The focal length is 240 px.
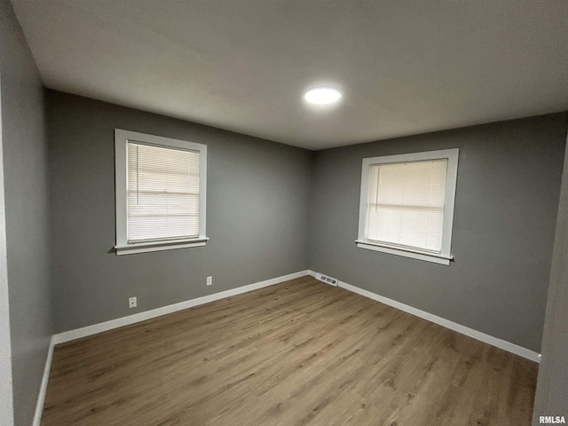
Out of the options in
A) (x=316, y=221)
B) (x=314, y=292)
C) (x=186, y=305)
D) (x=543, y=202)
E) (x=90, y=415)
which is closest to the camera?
(x=90, y=415)

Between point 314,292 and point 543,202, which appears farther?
point 314,292

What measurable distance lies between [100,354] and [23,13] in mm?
2602

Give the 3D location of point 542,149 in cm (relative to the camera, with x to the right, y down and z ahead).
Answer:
(257, -63, 235)

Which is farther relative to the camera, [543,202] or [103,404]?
[543,202]

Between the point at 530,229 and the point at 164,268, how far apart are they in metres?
4.09

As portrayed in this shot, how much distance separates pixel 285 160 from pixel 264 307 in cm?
243

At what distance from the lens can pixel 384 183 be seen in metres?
3.65

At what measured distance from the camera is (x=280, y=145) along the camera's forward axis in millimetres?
4094

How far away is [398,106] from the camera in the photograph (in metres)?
2.31

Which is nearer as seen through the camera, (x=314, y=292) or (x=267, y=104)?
(x=267, y=104)

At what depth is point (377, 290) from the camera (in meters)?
3.68

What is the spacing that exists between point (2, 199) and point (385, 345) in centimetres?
314

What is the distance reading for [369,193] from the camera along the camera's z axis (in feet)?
12.5

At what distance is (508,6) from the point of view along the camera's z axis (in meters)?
1.09

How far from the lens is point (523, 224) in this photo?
8.09 feet

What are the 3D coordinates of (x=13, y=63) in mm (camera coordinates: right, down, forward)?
(-1389, -769, 1219)

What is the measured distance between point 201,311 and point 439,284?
3.12 metres

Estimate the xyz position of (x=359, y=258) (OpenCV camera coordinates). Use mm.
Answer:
(1251, 754, 3910)

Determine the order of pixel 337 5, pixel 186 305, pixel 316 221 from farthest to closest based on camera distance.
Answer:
1. pixel 316 221
2. pixel 186 305
3. pixel 337 5

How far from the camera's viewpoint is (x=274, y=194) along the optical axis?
161 inches

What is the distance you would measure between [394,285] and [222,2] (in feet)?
12.1

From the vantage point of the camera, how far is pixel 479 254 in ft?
8.96
